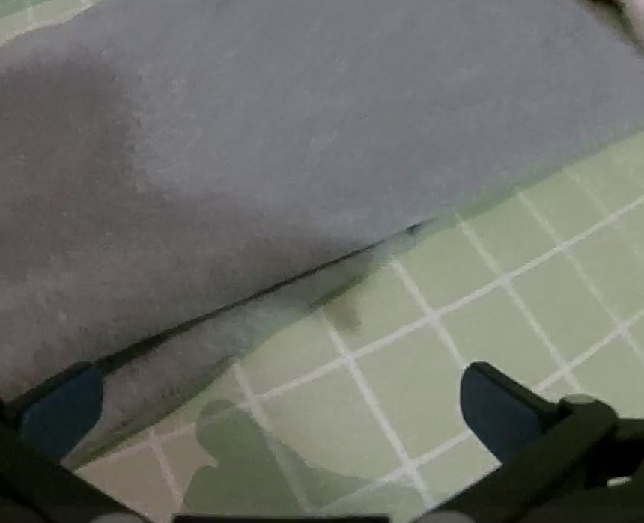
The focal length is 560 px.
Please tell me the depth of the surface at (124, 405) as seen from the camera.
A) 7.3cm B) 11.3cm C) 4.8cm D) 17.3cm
D)
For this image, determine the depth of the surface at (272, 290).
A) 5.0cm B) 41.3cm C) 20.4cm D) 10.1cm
C)
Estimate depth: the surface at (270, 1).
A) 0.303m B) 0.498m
A)
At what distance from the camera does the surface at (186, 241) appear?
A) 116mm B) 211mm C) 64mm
B)
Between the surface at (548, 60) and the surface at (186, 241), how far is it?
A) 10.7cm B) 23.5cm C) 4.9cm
B)
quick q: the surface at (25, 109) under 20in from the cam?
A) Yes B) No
A)
